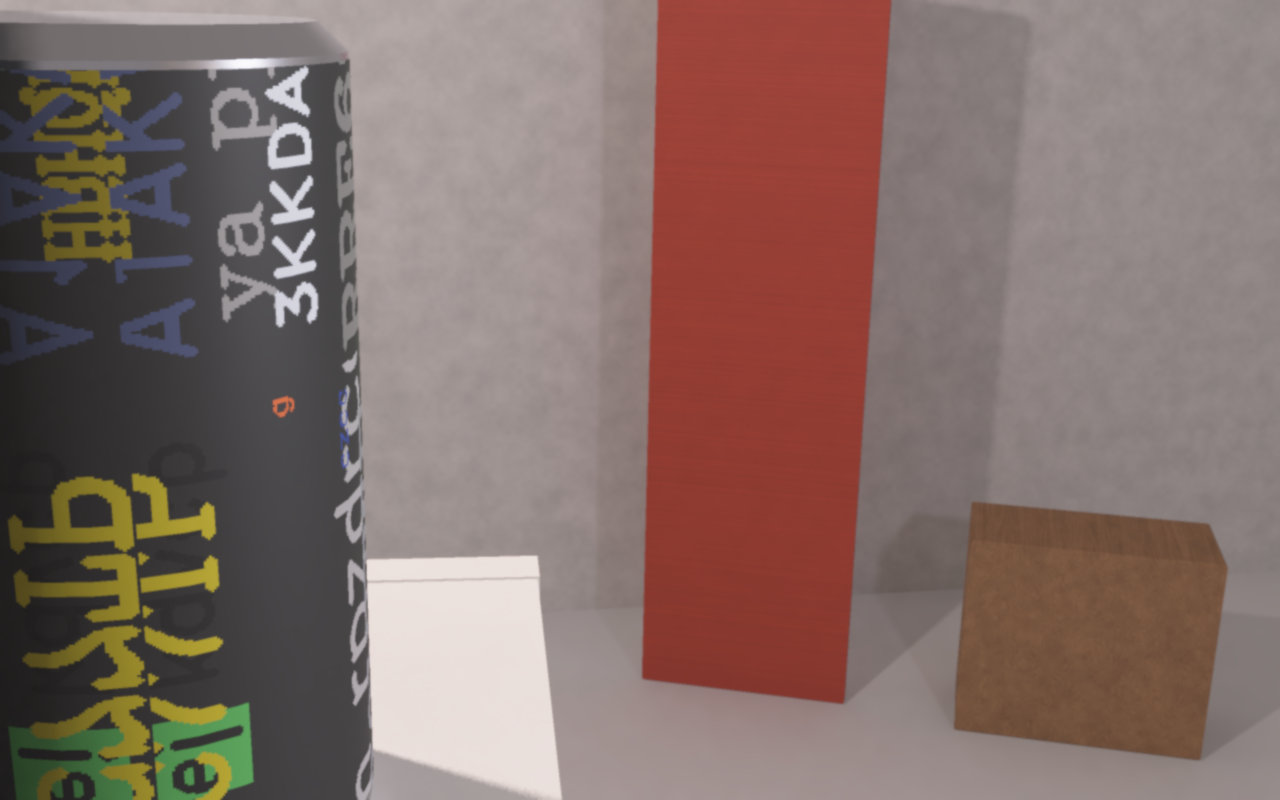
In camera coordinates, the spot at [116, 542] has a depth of 0.2 m.
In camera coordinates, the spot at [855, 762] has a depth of 2.8 m.
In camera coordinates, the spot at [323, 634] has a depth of 0.2 m.
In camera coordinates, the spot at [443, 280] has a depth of 3.1 m.
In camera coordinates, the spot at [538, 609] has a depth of 0.3 m.
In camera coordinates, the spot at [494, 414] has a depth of 3.3 m.
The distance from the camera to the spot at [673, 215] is 2.8 m.
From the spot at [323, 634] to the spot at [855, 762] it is 2.7 m.
